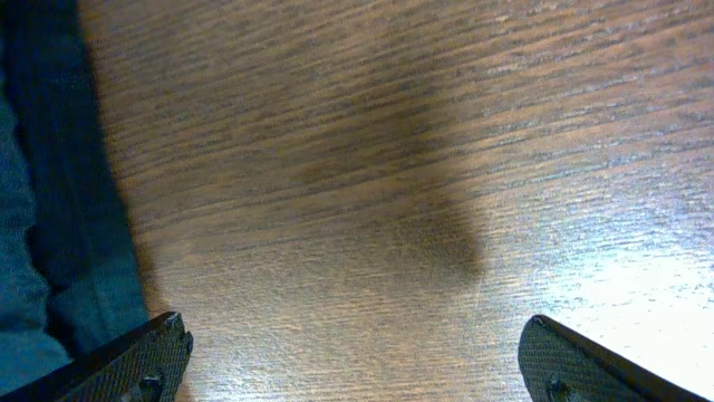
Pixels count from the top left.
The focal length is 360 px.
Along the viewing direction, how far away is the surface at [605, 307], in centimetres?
Roughly 10.9 cm.
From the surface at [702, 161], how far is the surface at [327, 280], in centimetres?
Roughly 11.4 cm.
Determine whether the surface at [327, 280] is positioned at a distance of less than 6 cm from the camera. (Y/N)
N.
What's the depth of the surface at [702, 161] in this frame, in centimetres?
Roughly 9.7 cm.
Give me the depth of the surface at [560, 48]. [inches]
Roughly 3.9 in.
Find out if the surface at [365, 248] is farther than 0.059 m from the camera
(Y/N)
Y.
